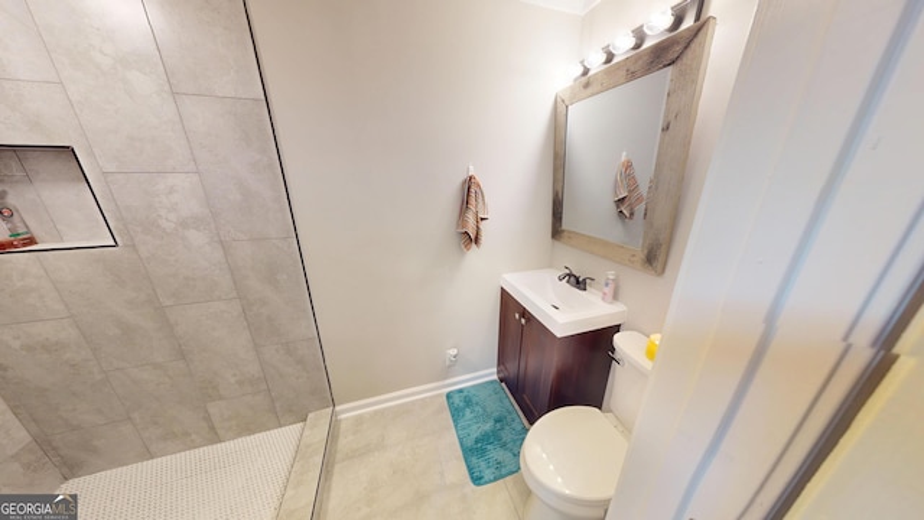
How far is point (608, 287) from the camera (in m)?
1.332
